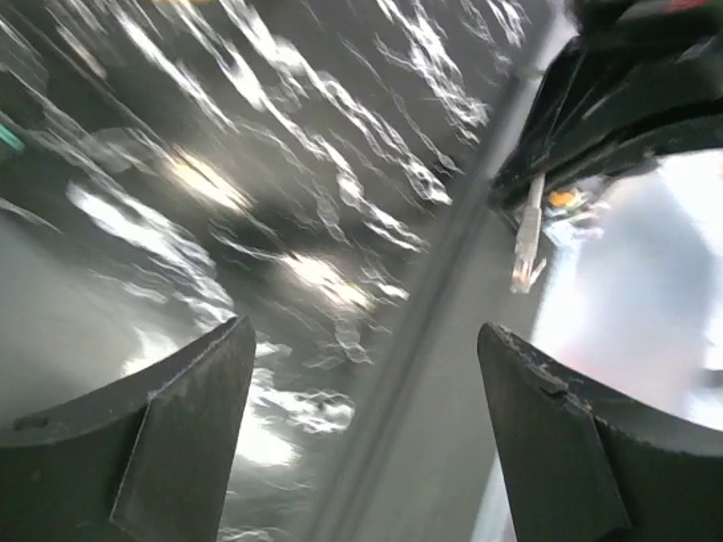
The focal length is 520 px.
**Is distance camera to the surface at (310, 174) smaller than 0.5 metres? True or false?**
True

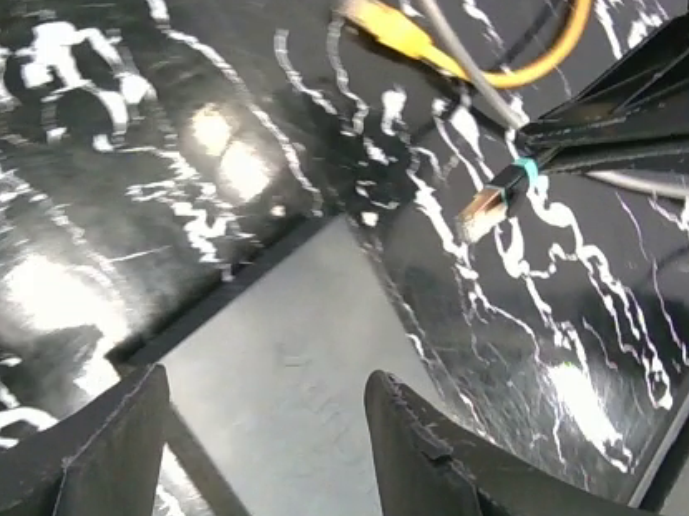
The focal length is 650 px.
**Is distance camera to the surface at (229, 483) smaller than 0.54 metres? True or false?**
True

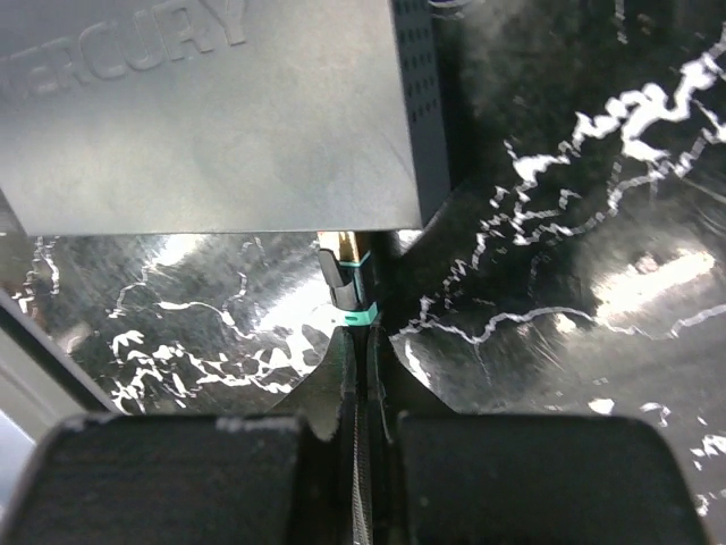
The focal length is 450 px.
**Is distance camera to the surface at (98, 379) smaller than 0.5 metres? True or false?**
True

